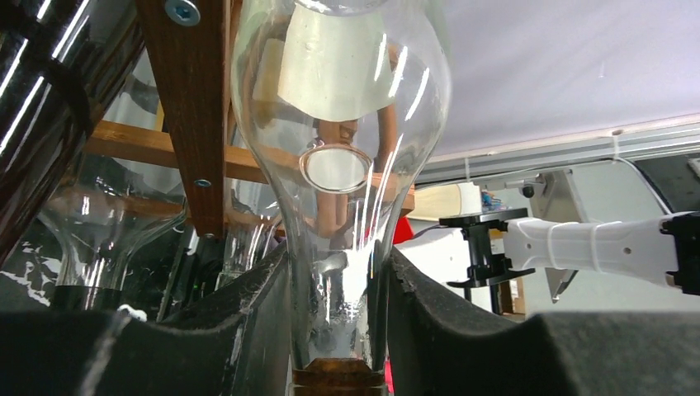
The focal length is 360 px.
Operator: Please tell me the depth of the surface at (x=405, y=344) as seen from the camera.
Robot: It's about 0.082 m away.
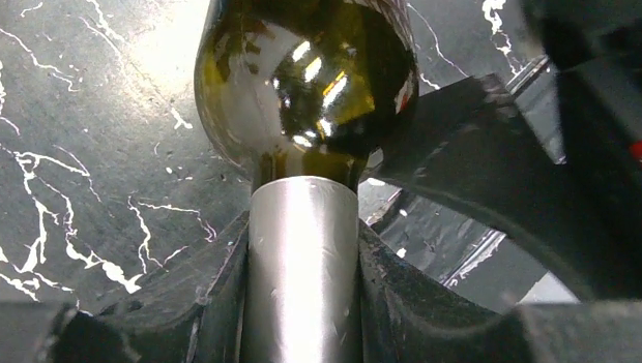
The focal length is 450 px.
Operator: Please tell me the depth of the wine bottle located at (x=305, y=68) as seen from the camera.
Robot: It's about 0.116 m away.
